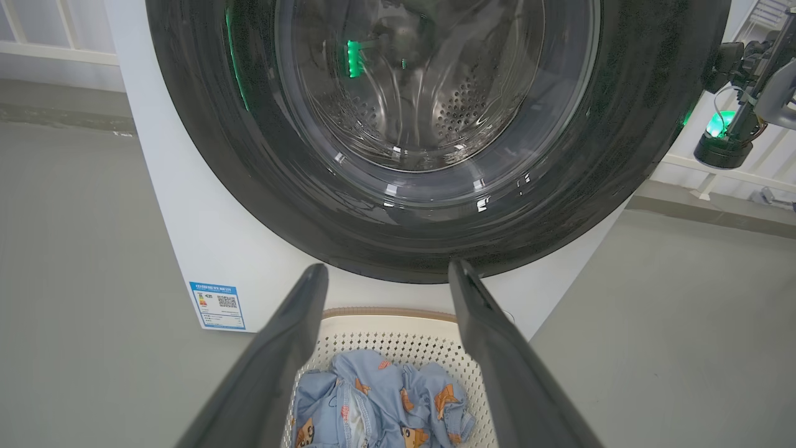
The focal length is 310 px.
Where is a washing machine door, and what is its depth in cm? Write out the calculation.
Pixel: (292, 199)
Endpoints: (193, 141), (672, 141)
Size in the image = 672 - 193 = 479 px
Actual size: about 46.0 cm
Depth = focal length * actual size / size in the image = 310 * 46.0 / 479 = 29.8 cm
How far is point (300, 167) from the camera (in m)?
0.324
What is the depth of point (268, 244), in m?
0.393
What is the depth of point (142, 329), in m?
0.483
